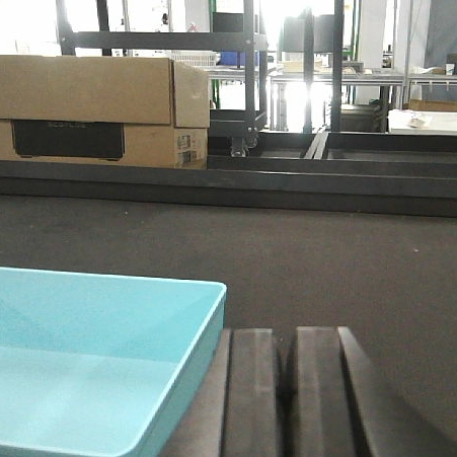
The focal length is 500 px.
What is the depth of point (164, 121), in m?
1.004
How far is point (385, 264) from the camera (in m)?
0.792
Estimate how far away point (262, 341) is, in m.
0.103
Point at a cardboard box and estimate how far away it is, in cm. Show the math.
Location: (66, 108)
Opposite edges: (82, 163), (84, 58)
Span in pixels = √((84 − 82)² + (163 − 58)²) = 105 px
True span ≈ 20.6 cm
Distance = focal length × true span ÷ span in pixels = 500 × 20.6 ÷ 105 = 98.1 cm
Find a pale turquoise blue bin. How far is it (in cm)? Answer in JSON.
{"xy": [82, 367], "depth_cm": 55.0}
